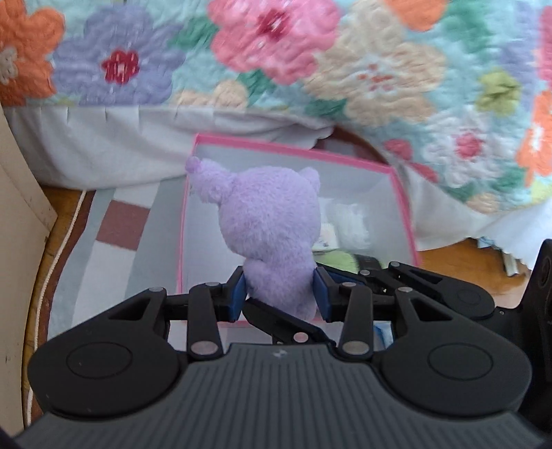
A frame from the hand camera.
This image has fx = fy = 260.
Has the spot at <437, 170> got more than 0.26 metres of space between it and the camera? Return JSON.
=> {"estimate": true}
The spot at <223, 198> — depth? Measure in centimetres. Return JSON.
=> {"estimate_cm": 14.5}
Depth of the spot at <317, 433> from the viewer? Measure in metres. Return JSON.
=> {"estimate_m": 0.035}
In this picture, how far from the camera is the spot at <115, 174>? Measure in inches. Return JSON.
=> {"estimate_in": 12.5}
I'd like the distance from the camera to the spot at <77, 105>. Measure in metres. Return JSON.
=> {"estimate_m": 0.226}
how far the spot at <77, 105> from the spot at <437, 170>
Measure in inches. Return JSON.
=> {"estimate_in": 19.7}
